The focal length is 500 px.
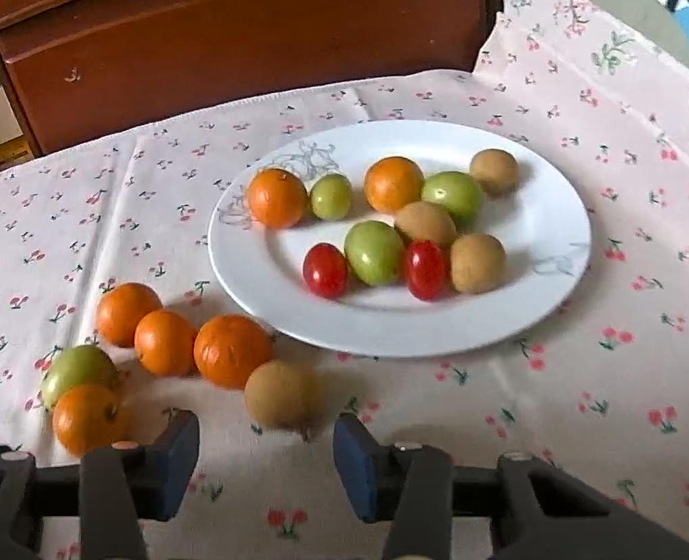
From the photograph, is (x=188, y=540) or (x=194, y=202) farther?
(x=194, y=202)

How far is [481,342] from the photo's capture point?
19.9cm

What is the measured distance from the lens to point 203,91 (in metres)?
0.415

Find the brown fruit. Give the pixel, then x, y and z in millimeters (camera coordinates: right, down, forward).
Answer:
[283, 396], at (-22, 43, 182)

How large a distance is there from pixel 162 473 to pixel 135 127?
1.321ft

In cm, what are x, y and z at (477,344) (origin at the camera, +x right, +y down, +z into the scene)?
(5.4, 2.5, 19.9)

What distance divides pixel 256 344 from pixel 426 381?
0.071m

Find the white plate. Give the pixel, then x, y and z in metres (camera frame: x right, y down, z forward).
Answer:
(529, 317), at (0.079, 0.015, 0.206)

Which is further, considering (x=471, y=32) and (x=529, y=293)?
(x=471, y=32)

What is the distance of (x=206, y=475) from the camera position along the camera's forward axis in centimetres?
17.7

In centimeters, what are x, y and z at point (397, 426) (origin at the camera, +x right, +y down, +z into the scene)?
(2.1, 5.6, 18.9)

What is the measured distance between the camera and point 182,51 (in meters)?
0.386

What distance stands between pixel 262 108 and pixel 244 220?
17.4 centimetres

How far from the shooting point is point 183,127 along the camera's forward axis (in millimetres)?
406

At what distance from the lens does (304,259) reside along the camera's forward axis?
0.239 m

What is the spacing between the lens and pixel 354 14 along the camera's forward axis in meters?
0.391

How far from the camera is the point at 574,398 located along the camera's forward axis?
0.618ft

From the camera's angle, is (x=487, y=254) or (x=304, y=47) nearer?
(x=487, y=254)

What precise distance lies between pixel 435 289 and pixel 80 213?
0.262 metres
